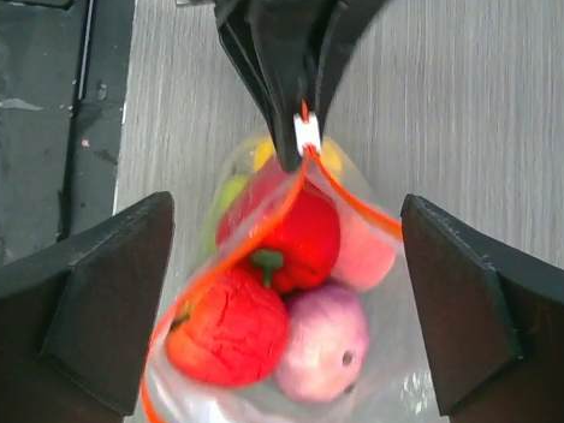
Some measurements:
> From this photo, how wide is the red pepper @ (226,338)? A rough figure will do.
I'd put it at 6 centimetres.
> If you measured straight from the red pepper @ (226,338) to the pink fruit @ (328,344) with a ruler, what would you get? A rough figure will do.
Roughly 7 centimetres in a straight line.
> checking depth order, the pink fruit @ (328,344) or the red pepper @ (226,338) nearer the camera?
It's the red pepper.
